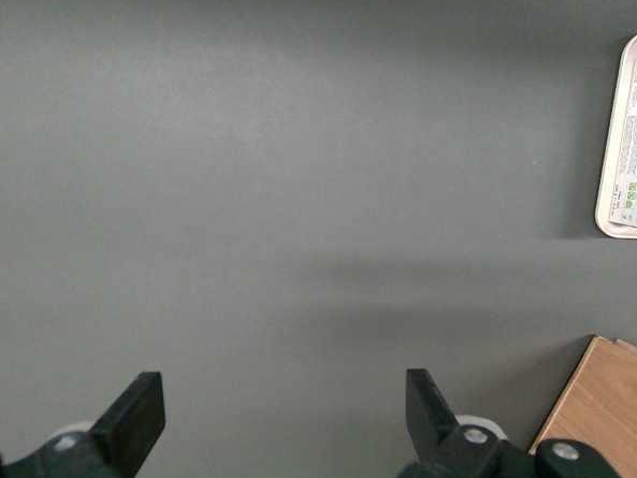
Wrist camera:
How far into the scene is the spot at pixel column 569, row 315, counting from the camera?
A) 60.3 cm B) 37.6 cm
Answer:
A
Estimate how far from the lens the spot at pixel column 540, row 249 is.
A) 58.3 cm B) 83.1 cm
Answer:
A
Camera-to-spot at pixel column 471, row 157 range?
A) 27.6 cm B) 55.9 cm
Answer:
B
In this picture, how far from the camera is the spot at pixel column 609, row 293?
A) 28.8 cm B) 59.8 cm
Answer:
B
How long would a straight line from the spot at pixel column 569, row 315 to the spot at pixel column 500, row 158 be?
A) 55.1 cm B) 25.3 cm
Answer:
B
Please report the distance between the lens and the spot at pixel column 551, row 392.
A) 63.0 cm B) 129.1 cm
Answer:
A
